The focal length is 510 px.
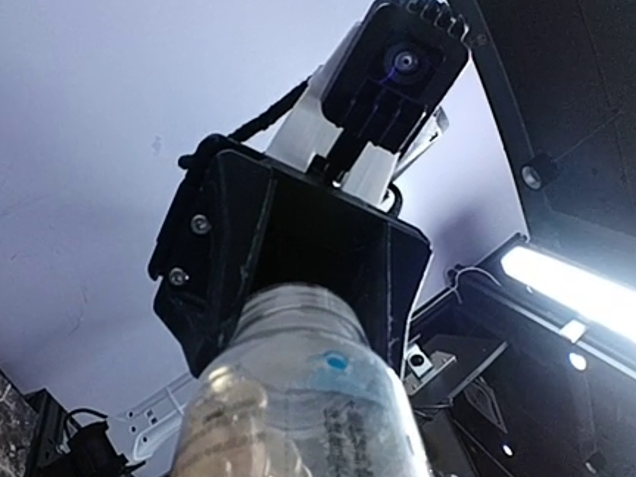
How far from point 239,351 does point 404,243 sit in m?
0.093

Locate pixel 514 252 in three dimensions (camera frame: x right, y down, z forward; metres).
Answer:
(0.332, 0.024, 0.811)

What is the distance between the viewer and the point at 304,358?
93 mm

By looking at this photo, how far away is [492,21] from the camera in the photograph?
8.336 feet

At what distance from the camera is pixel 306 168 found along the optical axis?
0.196m

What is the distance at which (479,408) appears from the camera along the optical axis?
6.001m

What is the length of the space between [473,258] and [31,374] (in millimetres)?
836

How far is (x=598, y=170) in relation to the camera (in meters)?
2.968

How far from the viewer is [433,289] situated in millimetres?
945

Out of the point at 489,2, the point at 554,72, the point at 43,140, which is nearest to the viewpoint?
the point at 43,140

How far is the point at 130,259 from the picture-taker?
29.13 inches

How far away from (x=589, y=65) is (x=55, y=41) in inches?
119.17

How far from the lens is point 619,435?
3543 millimetres

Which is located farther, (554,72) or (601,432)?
(601,432)

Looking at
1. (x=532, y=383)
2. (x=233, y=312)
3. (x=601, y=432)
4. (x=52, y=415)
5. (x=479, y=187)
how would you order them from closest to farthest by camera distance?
(x=233, y=312)
(x=52, y=415)
(x=479, y=187)
(x=601, y=432)
(x=532, y=383)

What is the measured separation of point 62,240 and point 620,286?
81.0 cm

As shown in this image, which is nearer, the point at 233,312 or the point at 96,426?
the point at 233,312

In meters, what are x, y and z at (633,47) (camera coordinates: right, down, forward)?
(1.739, -1.032, 2.264)

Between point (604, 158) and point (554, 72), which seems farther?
point (604, 158)

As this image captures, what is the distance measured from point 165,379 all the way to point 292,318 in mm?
775

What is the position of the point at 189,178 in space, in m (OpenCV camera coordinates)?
(-0.048, -0.022, 0.184)

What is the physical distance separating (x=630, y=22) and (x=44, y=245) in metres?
2.836

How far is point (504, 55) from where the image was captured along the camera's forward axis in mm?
2626
